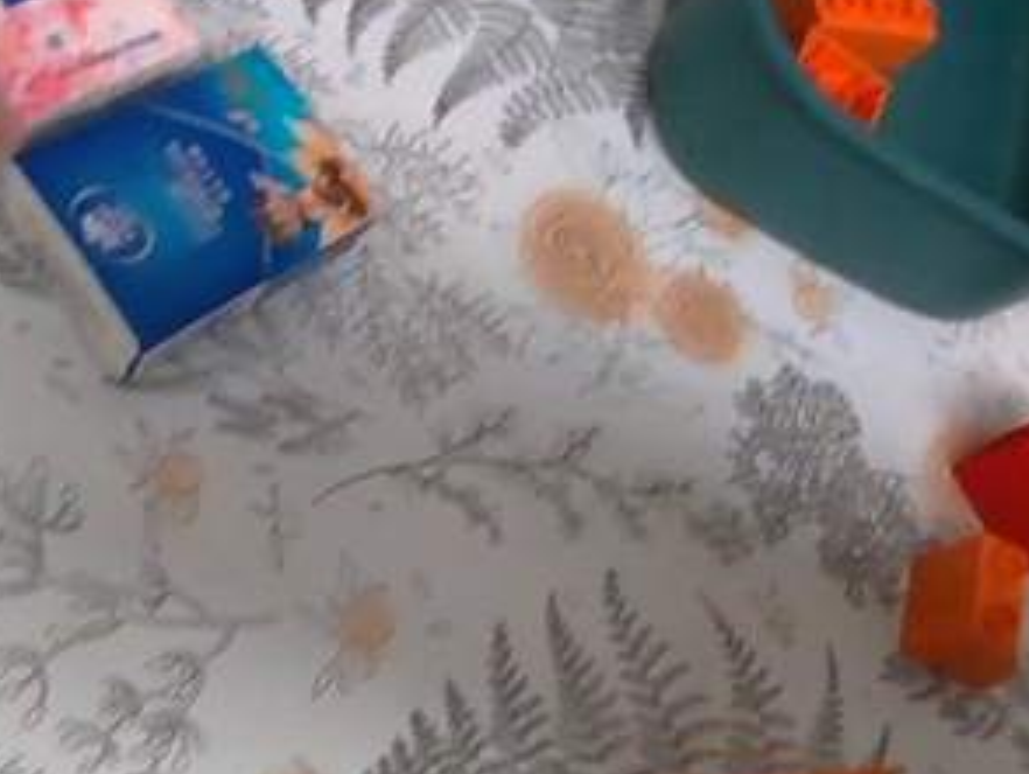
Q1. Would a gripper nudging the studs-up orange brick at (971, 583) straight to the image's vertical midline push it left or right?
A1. left

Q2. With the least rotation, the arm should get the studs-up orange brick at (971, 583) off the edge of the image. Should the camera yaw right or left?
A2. left

